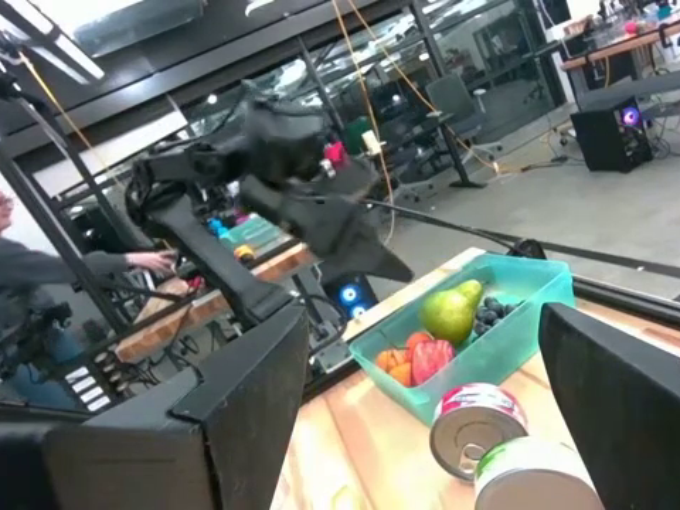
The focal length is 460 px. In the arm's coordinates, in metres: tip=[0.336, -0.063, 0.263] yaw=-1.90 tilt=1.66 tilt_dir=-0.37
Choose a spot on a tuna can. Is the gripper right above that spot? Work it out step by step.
Tuna can: at (479, 417)
Going straight down, the gripper lands: below the image
Error right in the image ≈ -0.030 m
Error up in the image ≈ 0.230 m
Image right, in the arm's axes = (cos(yaw), sin(yaw)) = (cos(-1.90), sin(-1.90)) = (-0.323, -0.946)
Image up, in the arm's axes = (-sin(yaw), cos(yaw)) = (0.946, -0.323)
Move = error right × image right + error up × image up = -0.030 × (-0.323, -0.946) + 0.230 × (0.946, -0.323) = (0.227, -0.046) m
New position = tip + move = (0.336, -0.063) + (0.227, -0.046) = (0.563, -0.109) m
Length of the move = √(0.227² + (-0.046)²) = 0.232 m
Lined up (within 0.02 m)? 0.232 ≥ 0.02, so no
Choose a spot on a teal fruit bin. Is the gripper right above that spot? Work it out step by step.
Teal fruit bin: at (485, 369)
Going straight down, the gripper lands: below the image
Error right in the image ≈ -0.015 m
Error up in the image ≈ 0.346 m
Image right, in the arm's axes = (cos(yaw), sin(yaw)) = (cos(-1.90), sin(-1.90)) = (-0.323, -0.946)
Image up, in the arm's axes = (-sin(yaw), cos(yaw)) = (0.946, -0.323)
Move = error right × image right + error up × image up = -0.015 × (-0.323, -0.946) + 0.346 × (0.946, -0.323) = (0.332, -0.098) m
New position = tip + move = (0.336, -0.063) + (0.332, -0.098) = (0.668, -0.161) m
Length of the move = √(0.332² + (-0.098)²) = 0.346 m
Lined up (within 0.02 m)? 0.346 ≥ 0.02, so no
